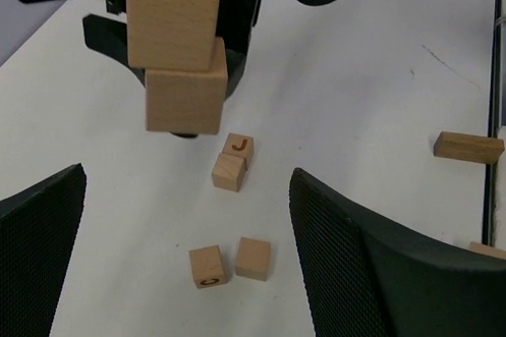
If the plain light-tan wood block at (x=171, y=18) tows the tan wood block at (x=255, y=253) behind it, which way is the pair heading in the image, left or right?
1) left 2) right
1
If a background remover erased everything farther away than the nearer of the tan wood block at (x=255, y=253) and the plain light-tan wood block at (x=171, y=18), would the tan wood block at (x=255, y=253) be erased?
1) yes 2) no
1
Suppose someone nudged the tan wood block at (x=255, y=253) closer to the gripper. In the camera's view, would it shift left or right?
1) left 2) right
1
If the photo is trimmed a little at a time from the top, which of the tan wood block at (x=255, y=253) or the plain light-tan wood block at (x=171, y=18) gets cut off first?
1) the tan wood block 2) the plain light-tan wood block
2
If you read the image row by row starting at the top edge, which of the tan wood block at (x=255, y=253) or the plain light-tan wood block at (x=171, y=18) comes up first?
1) the plain light-tan wood block 2) the tan wood block
1
